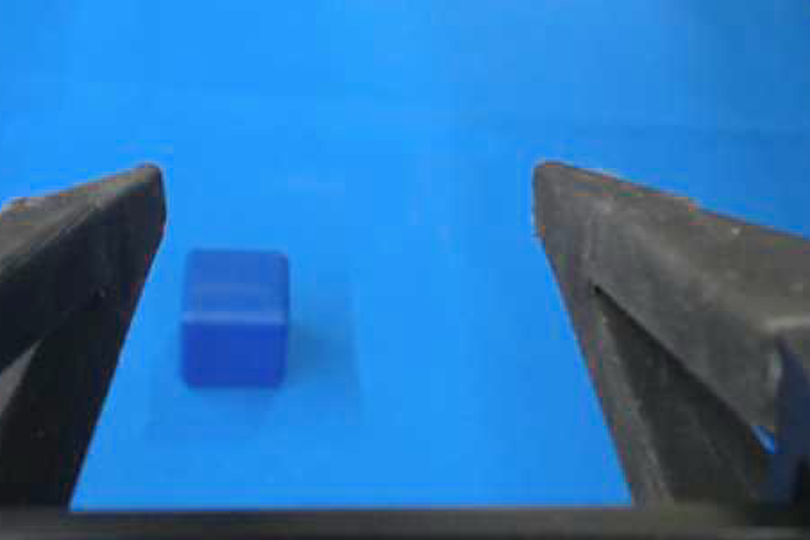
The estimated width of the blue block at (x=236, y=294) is 0.037 meters.
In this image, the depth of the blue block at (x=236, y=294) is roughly 0.422 meters.
